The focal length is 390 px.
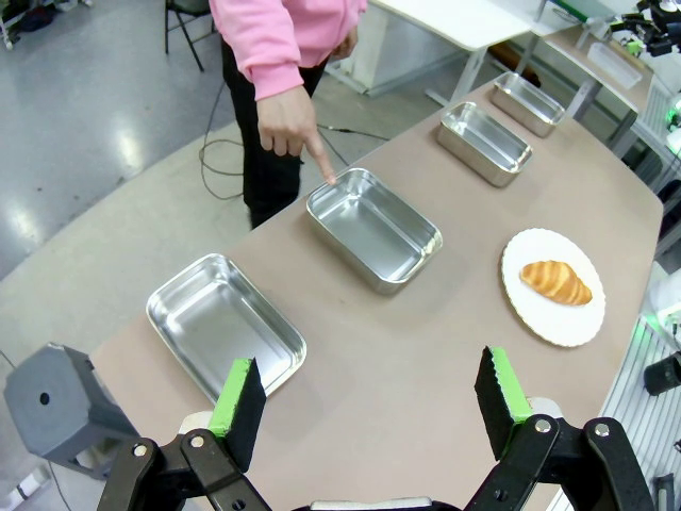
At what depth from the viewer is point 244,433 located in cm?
11.3

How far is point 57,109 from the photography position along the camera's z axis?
188.8cm

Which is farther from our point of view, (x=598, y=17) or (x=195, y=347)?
(x=598, y=17)

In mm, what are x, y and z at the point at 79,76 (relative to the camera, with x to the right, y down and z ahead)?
(-1860, -1317, 2068)

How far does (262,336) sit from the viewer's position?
48.3 cm

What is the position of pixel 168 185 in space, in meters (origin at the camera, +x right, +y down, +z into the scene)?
(-0.823, -0.361, 1.700)

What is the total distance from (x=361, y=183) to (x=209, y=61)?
2232 millimetres

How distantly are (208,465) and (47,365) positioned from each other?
1.06m

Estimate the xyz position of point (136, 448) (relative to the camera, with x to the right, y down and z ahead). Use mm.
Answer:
(-58, 53, 89)

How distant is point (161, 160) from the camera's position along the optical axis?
1.77m

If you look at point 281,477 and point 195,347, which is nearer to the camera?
point 281,477

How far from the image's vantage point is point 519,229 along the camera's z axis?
65.1 cm

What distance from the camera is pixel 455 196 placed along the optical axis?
0.67m

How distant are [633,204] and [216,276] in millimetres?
957

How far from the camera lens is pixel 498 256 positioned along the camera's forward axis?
614mm

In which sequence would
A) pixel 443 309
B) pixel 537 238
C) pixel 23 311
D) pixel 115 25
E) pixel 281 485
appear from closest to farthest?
1. pixel 281 485
2. pixel 443 309
3. pixel 537 238
4. pixel 23 311
5. pixel 115 25

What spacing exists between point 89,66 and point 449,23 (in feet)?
8.23

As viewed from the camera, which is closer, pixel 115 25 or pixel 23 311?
pixel 23 311

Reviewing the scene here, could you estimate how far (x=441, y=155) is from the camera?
0.71 m

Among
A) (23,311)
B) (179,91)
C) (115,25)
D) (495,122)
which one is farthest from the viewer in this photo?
(115,25)

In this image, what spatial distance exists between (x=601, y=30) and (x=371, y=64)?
132.9 centimetres

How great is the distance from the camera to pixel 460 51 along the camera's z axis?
100.69 inches

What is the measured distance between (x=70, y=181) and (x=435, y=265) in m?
1.92
